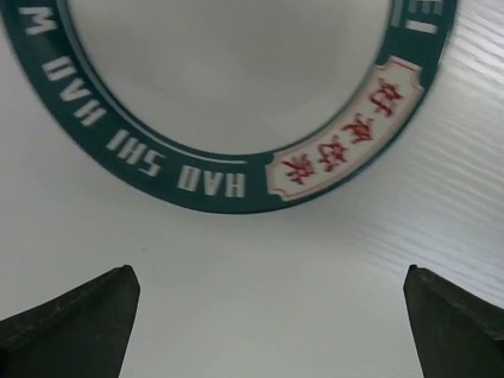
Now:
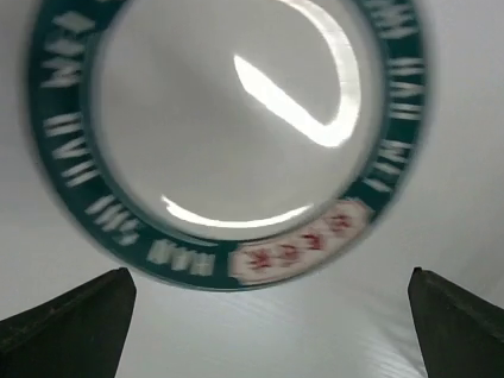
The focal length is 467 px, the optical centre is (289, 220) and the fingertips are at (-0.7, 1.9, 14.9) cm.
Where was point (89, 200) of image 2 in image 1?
[107, 137]
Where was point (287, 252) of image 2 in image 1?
[329, 152]
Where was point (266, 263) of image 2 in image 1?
[308, 170]
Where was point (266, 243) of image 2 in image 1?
[304, 146]
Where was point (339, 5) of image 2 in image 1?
out of view
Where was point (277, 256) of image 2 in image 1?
[319, 159]
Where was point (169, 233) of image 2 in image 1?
[196, 156]
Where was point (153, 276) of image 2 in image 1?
[186, 208]
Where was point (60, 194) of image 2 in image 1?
[73, 138]
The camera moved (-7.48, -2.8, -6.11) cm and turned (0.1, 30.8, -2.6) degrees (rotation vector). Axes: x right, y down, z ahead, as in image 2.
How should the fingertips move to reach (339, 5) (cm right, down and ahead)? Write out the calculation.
Same point in image 1: out of view, so can't triangulate
Estimated depth: about 21.0 cm
Right of the camera = (x - centre x) * depth / focal length = (339 - 289) * 21.0 / 467 = 2.2 cm
Down from the camera = (y - centre y) * depth / focal length = (5 - 220) * 21.0 / 467 = -9.7 cm
From the fingertips = (right, down, depth) - fingertips = (2.2, -9.7, 21.0) - (-0.7, 1.9, 14.9) = (2.9, -11.6, 6.1) cm
Between the fingers? no
